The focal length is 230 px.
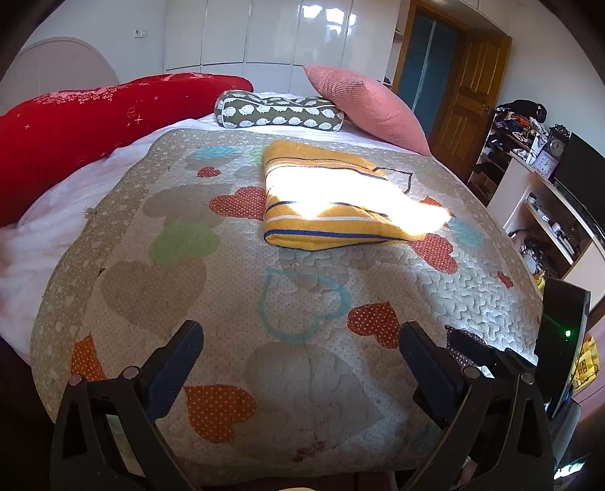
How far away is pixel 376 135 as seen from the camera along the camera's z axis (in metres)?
0.685

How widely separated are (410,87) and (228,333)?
3408 mm

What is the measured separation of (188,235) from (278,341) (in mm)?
182

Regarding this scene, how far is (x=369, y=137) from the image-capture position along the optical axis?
2.386 feet

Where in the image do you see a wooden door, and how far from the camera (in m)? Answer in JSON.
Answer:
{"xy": [465, 98], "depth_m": 1.791}

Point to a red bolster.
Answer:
(83, 128)

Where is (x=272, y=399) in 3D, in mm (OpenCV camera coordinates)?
(-23, 115, 157)

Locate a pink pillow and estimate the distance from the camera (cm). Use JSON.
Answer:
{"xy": [363, 102], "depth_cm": 50.9}

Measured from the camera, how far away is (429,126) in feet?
8.613

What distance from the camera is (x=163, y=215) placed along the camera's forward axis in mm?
296

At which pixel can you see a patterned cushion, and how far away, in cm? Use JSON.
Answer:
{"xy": [280, 113], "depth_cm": 60.6}

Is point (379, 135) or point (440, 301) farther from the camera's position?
point (379, 135)

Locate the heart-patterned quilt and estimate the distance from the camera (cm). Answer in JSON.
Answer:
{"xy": [182, 272], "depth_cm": 23.2}

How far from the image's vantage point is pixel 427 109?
8.015 ft

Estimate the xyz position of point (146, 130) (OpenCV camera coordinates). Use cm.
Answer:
(-45.6, -36.7, 49.8)

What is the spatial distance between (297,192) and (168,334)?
21.5 centimetres

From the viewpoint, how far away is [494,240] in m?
0.365

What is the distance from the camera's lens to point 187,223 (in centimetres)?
29.1

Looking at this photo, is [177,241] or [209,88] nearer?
[177,241]

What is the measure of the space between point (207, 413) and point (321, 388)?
9.5 centimetres

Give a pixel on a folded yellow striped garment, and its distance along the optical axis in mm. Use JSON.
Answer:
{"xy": [333, 204], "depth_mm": 272}

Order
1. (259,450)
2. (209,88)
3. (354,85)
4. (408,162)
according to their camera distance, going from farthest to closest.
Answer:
(209,88)
(408,162)
(354,85)
(259,450)

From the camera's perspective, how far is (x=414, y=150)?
27.08 inches
